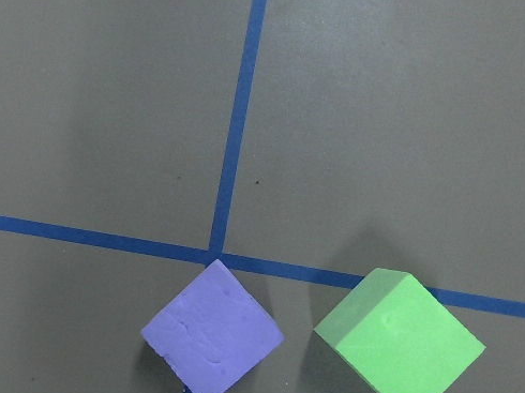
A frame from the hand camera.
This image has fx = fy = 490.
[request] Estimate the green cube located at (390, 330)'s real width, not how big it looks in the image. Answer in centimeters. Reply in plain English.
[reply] I'd put it at 7.8 cm.
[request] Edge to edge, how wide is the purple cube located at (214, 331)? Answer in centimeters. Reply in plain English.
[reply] I'd estimate 6.1 cm.
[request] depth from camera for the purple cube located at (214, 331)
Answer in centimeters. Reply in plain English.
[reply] About 28.3 cm from the camera.
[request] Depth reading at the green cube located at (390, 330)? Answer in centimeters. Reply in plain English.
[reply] Somewhere near 27.7 cm.
